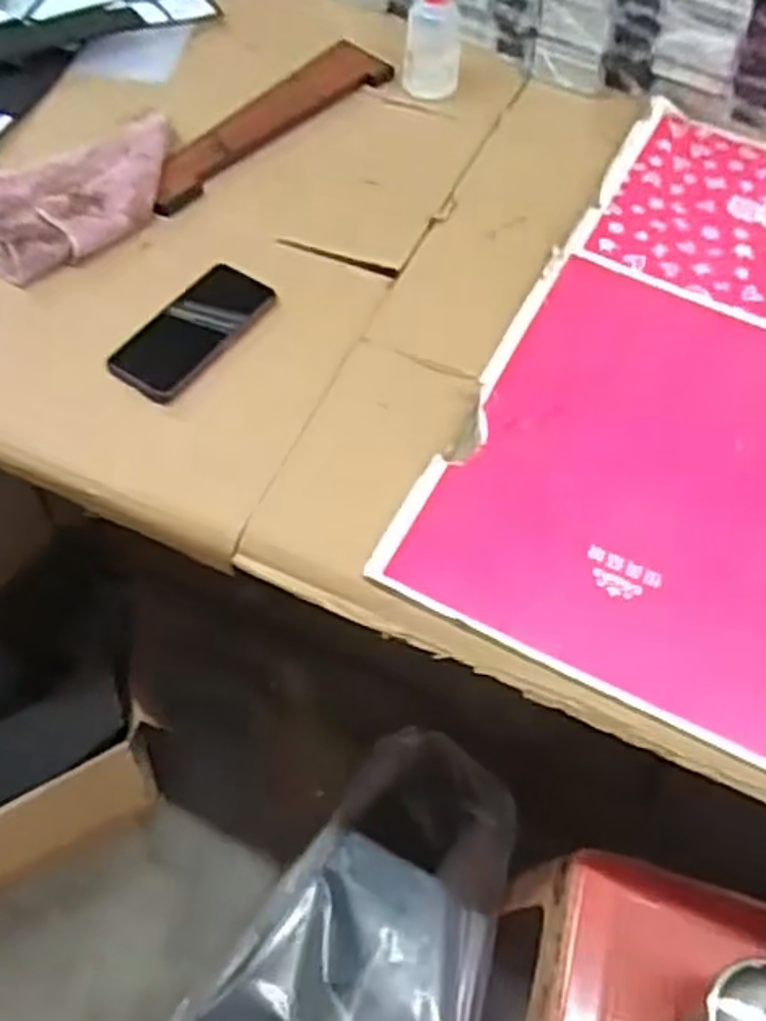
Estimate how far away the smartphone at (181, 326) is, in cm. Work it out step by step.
Opposite edges: (132, 387), (251, 276)
True size across the view ≈ 15.2 cm
Size in the image = √((251 - 132)² + (387 - 276)²) = 163 px
Focal length ≈ 950 px
Distance = focal length × true size / size in the image = 950 × 15.2 / 163 = 88.6 cm
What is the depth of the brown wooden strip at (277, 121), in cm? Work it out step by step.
Opposite edges: (154, 205), (385, 61)
True size across the view ≈ 30.3 cm
Size in the image = √((385 - 154)² + (205 - 61)²) = 272 px
Distance = focal length × true size / size in the image = 950 × 30.3 / 272 = 105.8 cm
